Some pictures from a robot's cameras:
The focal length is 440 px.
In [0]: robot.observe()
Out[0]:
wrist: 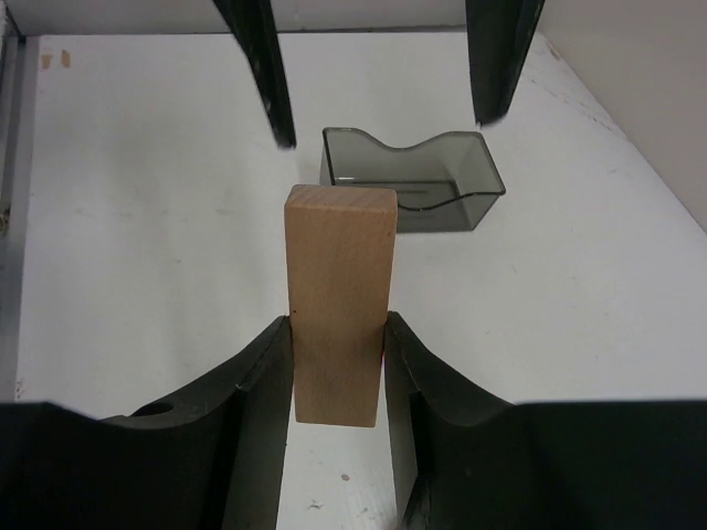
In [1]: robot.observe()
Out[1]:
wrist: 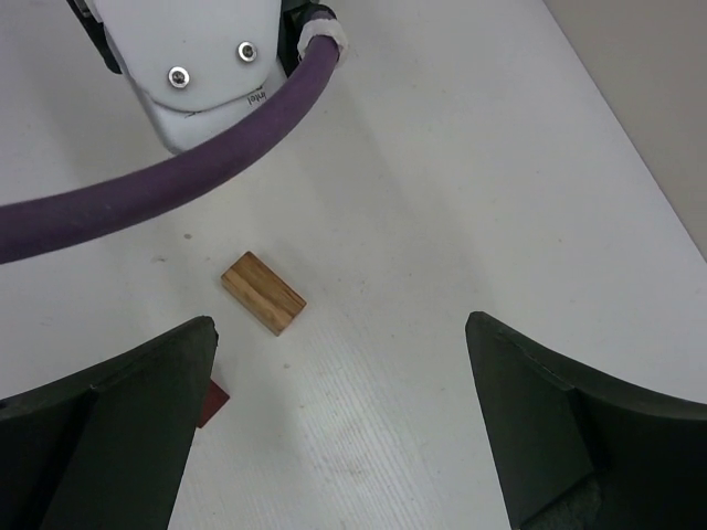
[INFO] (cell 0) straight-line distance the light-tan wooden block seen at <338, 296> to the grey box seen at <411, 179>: 35.6 cm.
